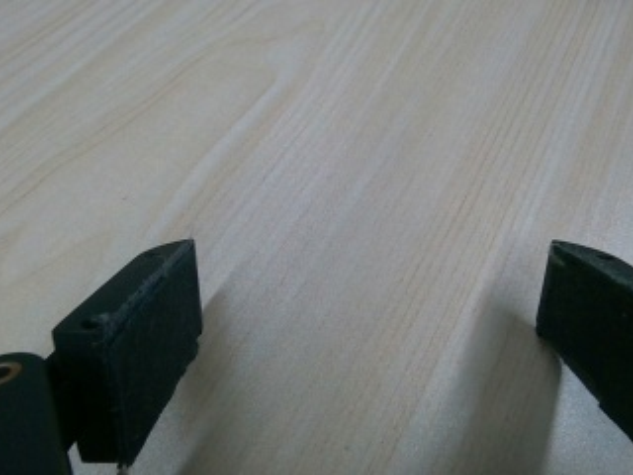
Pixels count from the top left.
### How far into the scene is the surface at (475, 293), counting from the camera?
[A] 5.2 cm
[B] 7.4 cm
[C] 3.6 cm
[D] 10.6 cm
D

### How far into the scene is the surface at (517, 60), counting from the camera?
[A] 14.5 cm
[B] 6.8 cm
A

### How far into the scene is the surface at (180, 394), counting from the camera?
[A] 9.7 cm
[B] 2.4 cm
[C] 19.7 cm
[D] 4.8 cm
A

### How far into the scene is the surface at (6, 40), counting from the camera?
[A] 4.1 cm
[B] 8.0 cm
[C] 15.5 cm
C

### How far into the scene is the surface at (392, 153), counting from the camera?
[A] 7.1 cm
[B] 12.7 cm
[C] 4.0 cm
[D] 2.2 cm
B

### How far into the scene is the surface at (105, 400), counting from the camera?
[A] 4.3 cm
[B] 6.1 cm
B

